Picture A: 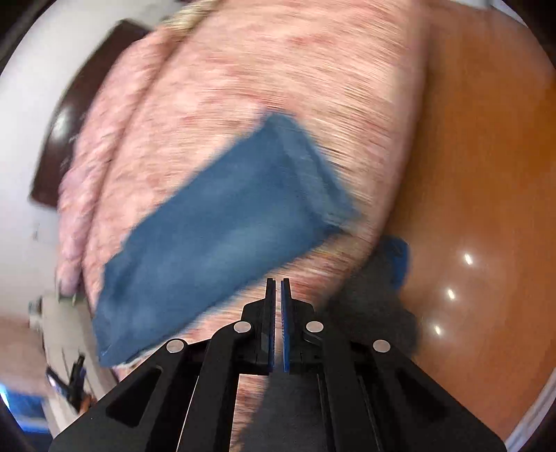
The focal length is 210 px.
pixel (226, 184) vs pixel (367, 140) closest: pixel (367, 140)
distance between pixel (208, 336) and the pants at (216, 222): 12.9 cm
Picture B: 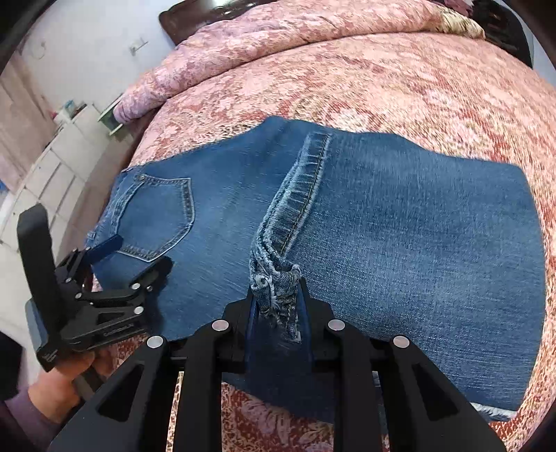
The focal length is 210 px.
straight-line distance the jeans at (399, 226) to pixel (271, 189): 10.8 cm
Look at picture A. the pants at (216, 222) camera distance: 23.4 cm
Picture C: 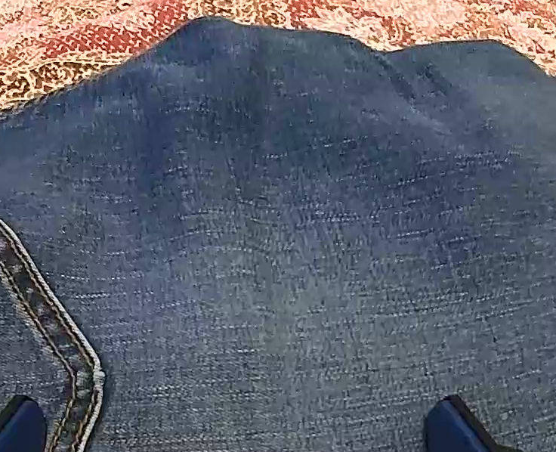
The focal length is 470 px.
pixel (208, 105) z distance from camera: 15.7 cm
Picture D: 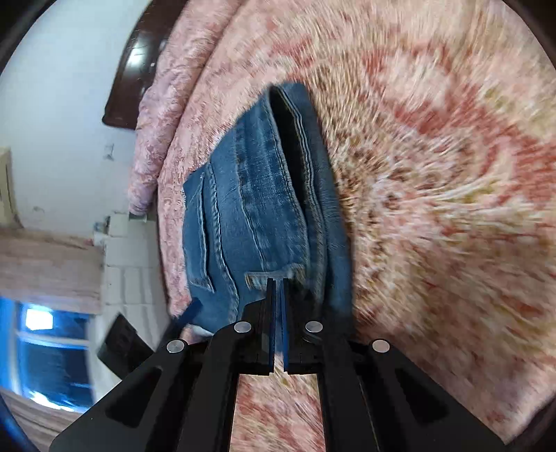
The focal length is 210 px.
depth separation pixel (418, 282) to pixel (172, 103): 54.4 cm
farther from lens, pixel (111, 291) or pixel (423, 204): pixel (111, 291)
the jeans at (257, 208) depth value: 16.7 cm
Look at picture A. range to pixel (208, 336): 21.1 cm
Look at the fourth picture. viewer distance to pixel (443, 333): 7.4 cm
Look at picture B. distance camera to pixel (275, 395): 10.6 cm
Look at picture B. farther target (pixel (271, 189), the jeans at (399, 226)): pixel (271, 189)
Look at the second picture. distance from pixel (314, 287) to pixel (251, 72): 55.1 cm
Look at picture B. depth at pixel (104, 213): 29.2 cm
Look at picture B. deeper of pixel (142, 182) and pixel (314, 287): pixel (142, 182)
